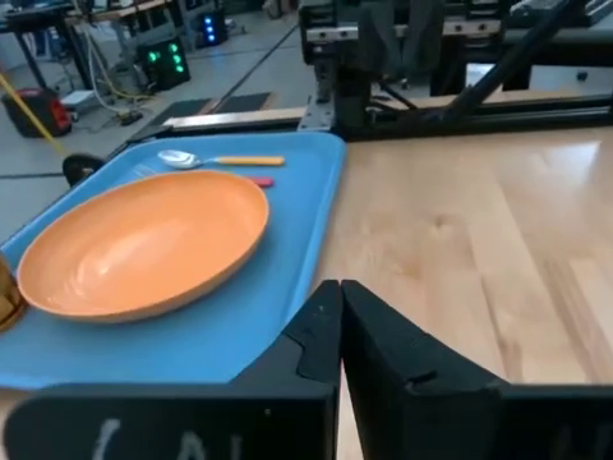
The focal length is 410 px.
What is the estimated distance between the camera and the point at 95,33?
4.486 metres

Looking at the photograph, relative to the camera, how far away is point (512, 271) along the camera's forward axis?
0.348m

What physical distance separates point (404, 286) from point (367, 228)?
0.097 m

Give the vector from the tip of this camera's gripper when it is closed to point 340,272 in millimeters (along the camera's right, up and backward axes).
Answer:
(22, -19, -269)

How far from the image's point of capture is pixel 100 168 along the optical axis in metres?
0.621

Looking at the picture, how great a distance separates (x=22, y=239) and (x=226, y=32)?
600.0 centimetres

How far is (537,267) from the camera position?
34.9 cm

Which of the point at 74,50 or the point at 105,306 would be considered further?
the point at 74,50

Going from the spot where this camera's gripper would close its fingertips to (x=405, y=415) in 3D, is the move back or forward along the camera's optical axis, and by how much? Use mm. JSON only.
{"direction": "back", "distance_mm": 51}

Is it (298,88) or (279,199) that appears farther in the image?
(298,88)

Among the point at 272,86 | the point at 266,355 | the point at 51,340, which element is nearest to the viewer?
the point at 266,355

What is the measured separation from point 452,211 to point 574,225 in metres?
0.109

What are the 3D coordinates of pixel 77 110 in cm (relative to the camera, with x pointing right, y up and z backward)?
(-234.9, 122.3, -417.9)

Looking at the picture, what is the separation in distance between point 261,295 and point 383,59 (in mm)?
231

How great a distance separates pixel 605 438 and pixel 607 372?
289 mm

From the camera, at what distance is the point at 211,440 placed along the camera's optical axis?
3.6cm

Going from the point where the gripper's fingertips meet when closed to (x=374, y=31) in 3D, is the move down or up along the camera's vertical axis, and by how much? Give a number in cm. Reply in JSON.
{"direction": "up", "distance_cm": 19.0}

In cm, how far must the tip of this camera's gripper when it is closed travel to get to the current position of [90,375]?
28.5

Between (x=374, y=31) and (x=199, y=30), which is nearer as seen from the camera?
(x=374, y=31)

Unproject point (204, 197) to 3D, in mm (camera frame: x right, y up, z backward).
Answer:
(-121, 39, -493)

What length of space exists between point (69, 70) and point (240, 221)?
5.464m

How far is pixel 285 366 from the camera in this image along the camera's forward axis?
6.3 cm

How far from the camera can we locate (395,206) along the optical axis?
1.500 feet

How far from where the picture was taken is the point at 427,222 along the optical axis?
1.389ft

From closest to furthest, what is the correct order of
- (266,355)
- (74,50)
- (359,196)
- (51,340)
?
1. (266,355)
2. (51,340)
3. (359,196)
4. (74,50)

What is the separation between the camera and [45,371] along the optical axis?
0.322 m

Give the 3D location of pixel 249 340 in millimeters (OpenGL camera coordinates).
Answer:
(-45, -86, -322)
